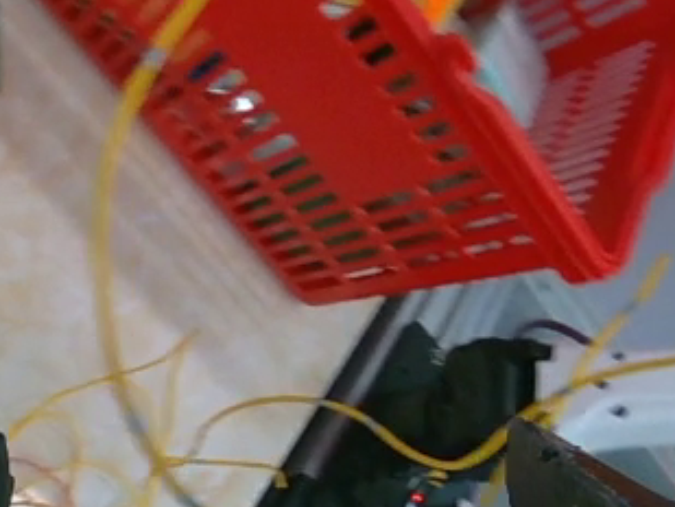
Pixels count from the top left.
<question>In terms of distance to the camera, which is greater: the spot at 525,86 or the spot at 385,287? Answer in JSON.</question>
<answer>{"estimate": "spot at 525,86"}</answer>
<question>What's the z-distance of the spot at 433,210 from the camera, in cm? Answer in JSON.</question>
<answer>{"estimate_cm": 49.8}</answer>
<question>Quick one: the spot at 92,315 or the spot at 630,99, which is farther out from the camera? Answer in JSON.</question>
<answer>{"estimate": "spot at 630,99"}</answer>
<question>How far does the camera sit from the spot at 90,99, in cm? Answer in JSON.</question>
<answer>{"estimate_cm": 55.8}</answer>
